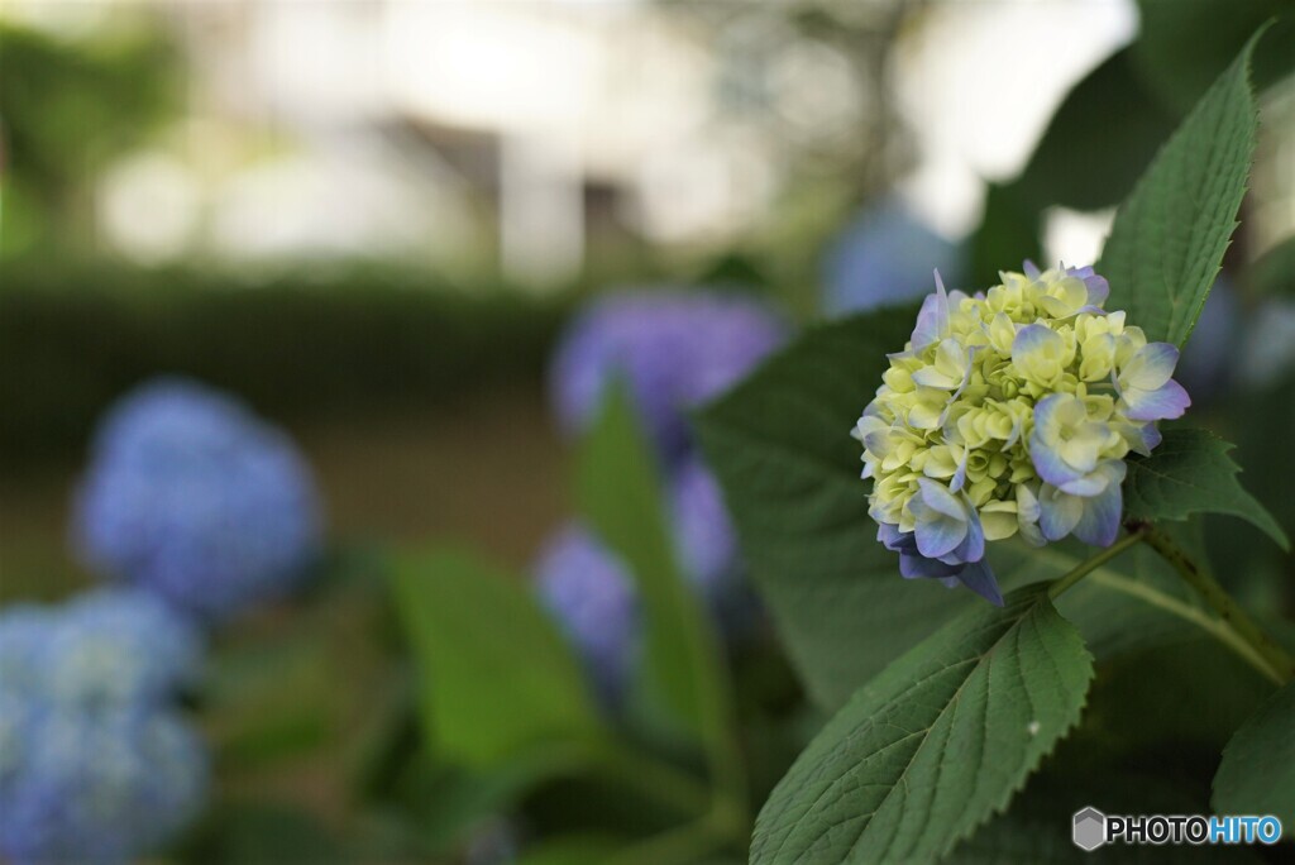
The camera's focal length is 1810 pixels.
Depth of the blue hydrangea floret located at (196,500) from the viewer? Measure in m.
approximately 1.046 m
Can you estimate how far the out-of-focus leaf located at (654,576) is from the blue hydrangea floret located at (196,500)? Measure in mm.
approximately 380 mm
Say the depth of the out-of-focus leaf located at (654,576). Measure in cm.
approximately 77.4 cm
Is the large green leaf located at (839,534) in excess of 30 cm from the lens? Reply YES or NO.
YES
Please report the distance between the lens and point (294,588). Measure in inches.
approximately 42.5 in
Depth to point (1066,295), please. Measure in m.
approximately 0.440 m
